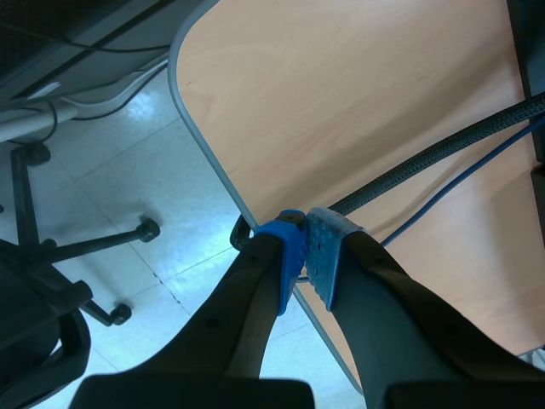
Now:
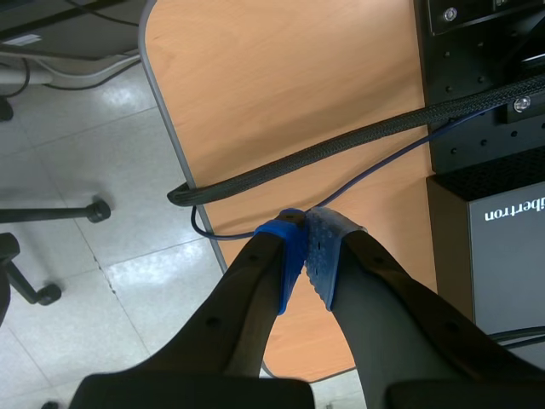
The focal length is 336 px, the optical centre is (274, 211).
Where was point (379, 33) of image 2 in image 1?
[455, 12]
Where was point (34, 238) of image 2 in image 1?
[95, 265]
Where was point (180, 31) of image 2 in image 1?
[215, 68]
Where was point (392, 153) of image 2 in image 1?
[485, 152]
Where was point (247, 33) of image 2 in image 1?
[292, 52]
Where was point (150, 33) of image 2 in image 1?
[182, 79]
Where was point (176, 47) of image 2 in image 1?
[214, 87]
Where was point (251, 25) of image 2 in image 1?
[296, 42]
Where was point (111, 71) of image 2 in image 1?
[130, 90]
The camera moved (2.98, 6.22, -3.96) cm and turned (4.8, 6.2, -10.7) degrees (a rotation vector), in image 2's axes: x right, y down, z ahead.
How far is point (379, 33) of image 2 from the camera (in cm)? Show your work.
Same point in image 1: (455, 12)
Lens distortion: small
Without the rotation = (455, 12) rotated by (-4.8, -6.2, 10.7) degrees = (432, 87)
Shift in y = 87 − 33 = 54 px
Pixels from centre = 87 − 211 = -124 px
Depth = (focal length × move down − pixels from centre × move ahead) / shift = (336 × 6.22 − (-124) × (-3.96)) / 54 = (2089.92 − 491.04) / 54 = 1598.88 / 54 = 29.6 cm
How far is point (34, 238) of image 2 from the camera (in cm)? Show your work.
Same point in image 1: (95, 265)
Lens distortion: small
Without the rotation = (95, 265) rotated by (-4.8, -6.2, 10.7) degrees = (32, 258)
Shift in y = 258 − 238 = 20 px
Pixels from centre = 258 − 211 = 47 px
Depth = (focal length × move down − pixels from centre × move ahead) / shift = (336 × 6.22 − 47 × (-3.96)) / 20 = (2089.92 − (-186.12)) / 20 = 2276.04 / 20 = 113.8 cm
